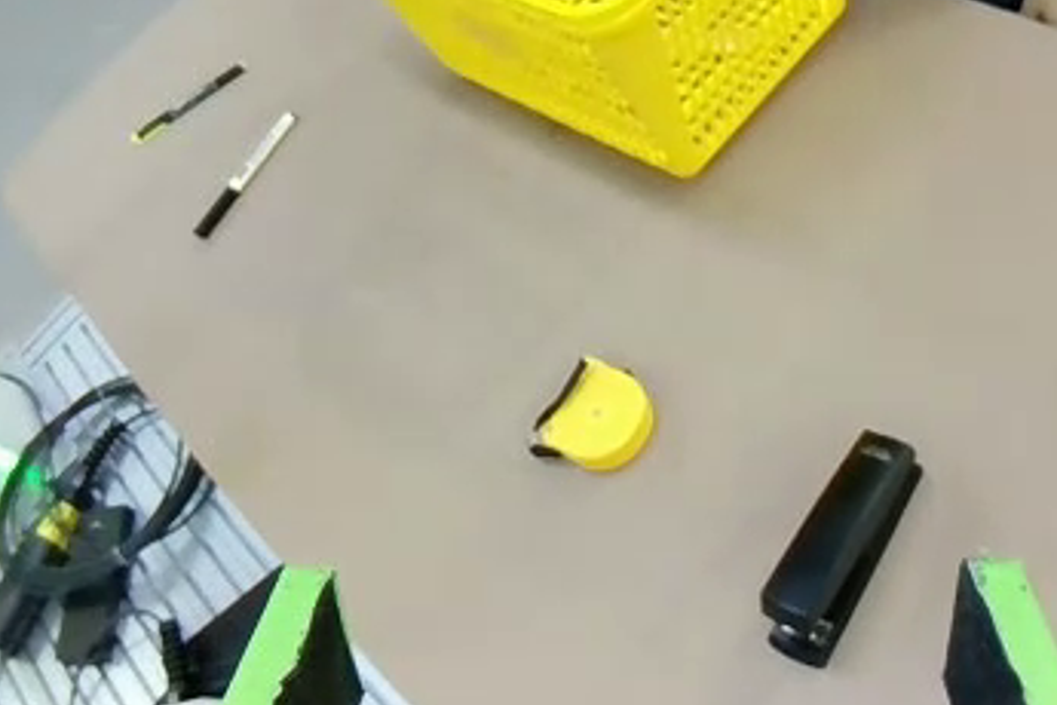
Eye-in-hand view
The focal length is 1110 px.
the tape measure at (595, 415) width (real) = 5.8 cm
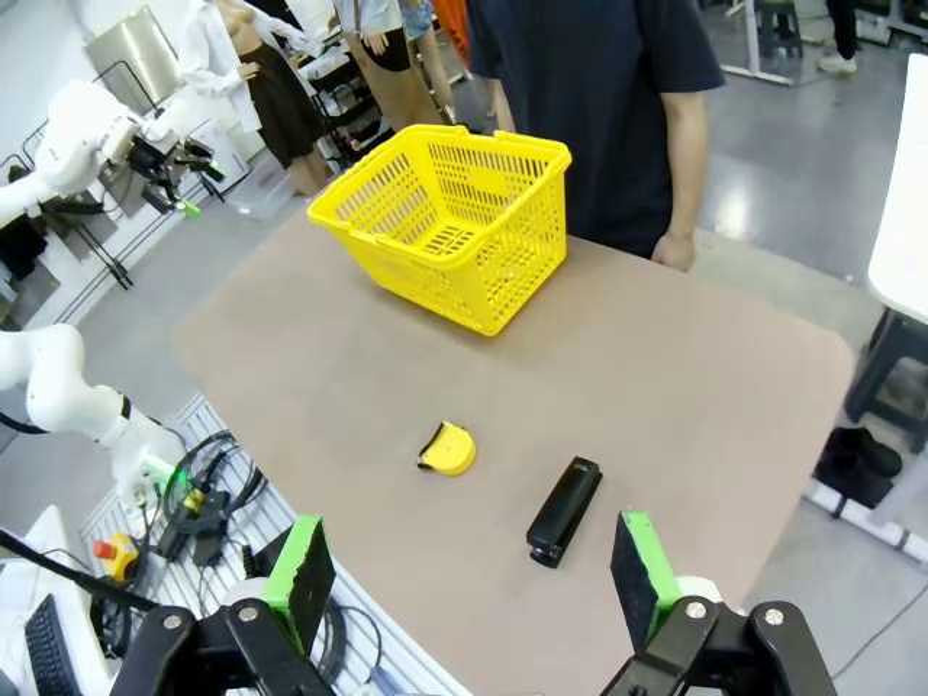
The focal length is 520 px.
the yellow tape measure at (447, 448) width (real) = 6.3 cm
